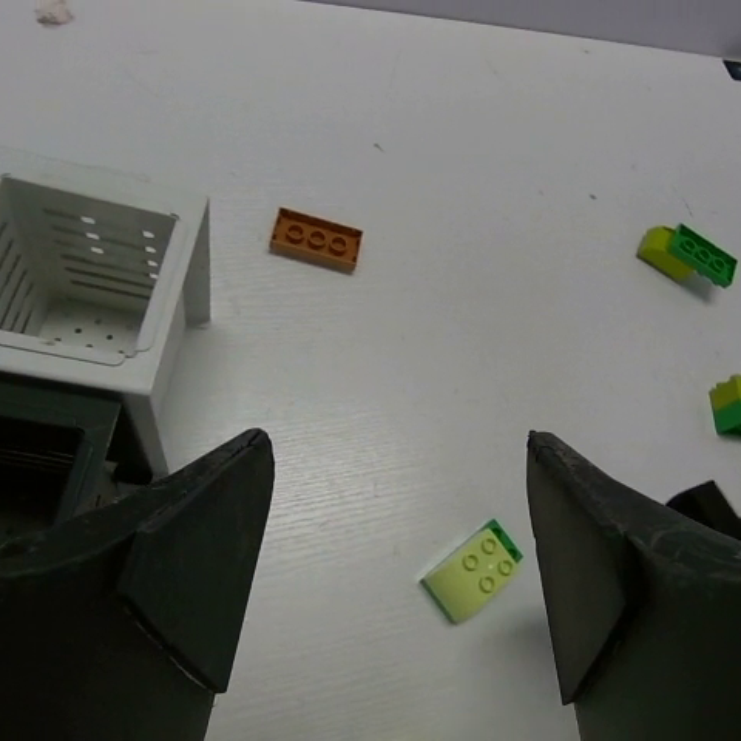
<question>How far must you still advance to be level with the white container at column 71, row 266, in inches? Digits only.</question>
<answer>6.7</answer>
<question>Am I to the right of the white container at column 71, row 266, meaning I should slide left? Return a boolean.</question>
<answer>True</answer>
